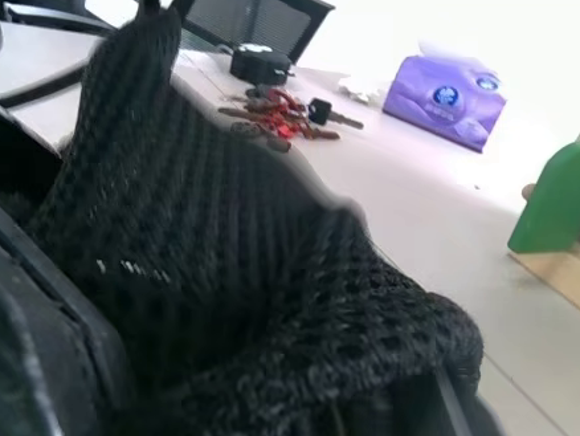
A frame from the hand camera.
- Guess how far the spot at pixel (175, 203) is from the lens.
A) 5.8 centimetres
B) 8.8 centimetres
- B
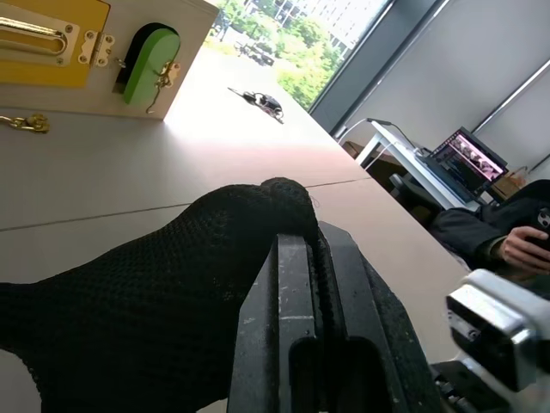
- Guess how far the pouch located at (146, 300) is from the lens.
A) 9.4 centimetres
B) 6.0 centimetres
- A
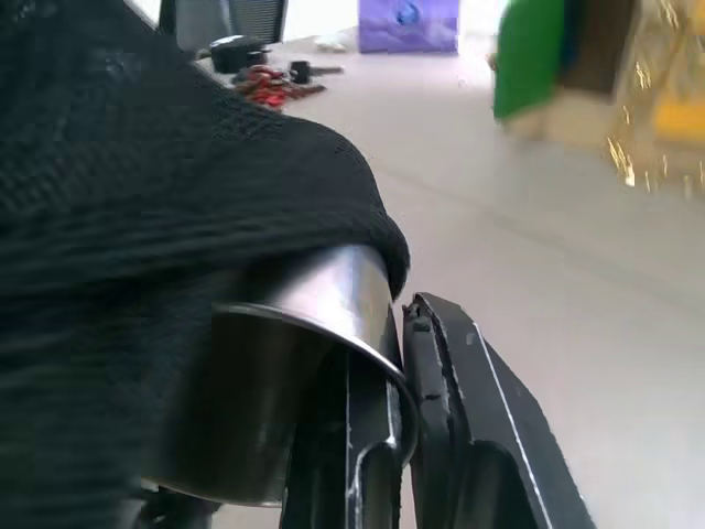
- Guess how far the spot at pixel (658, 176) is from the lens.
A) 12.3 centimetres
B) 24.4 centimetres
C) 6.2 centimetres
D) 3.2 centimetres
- B
